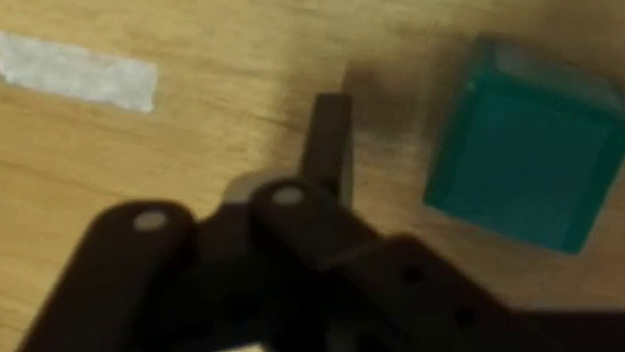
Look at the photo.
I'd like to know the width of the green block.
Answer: The green block: about 3.5 cm.
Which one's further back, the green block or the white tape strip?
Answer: The white tape strip is further away.
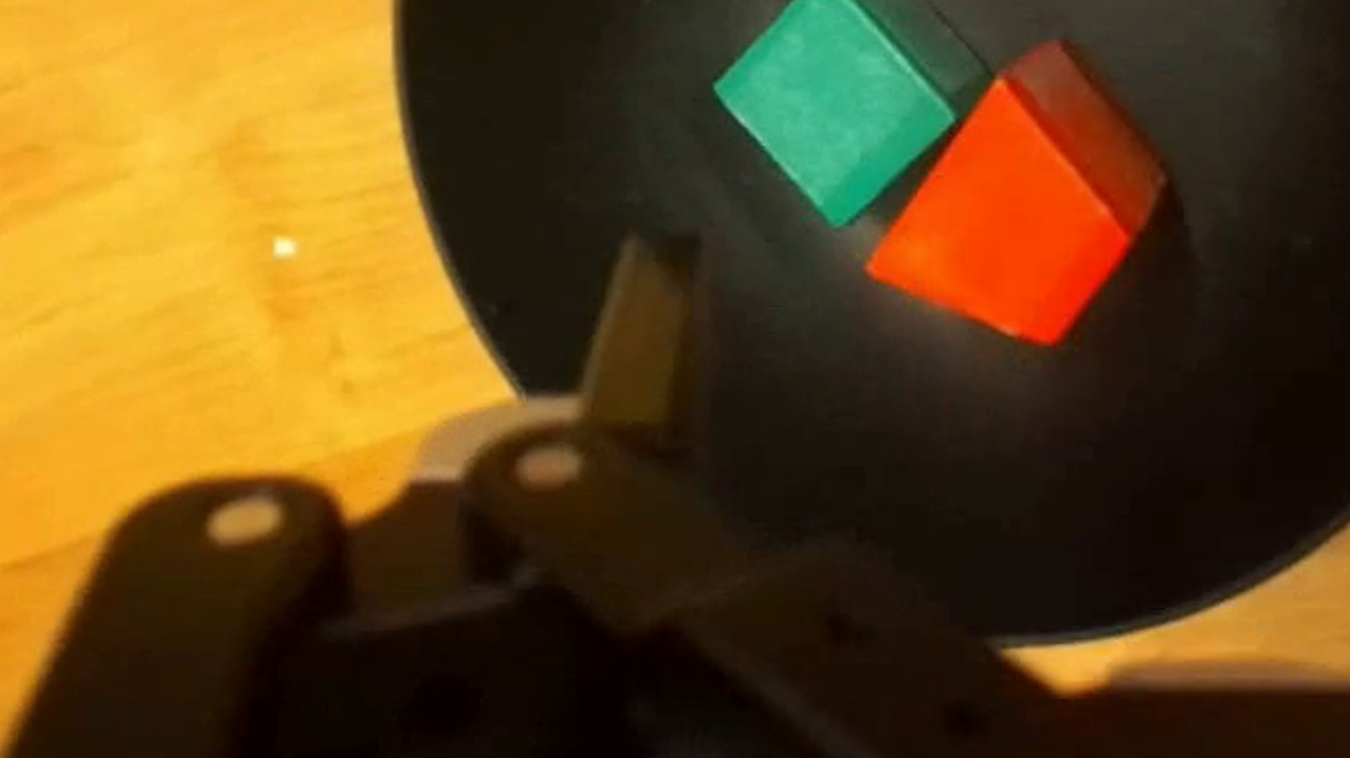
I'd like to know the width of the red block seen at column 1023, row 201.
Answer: The red block seen at column 1023, row 201: about 3.3 cm.
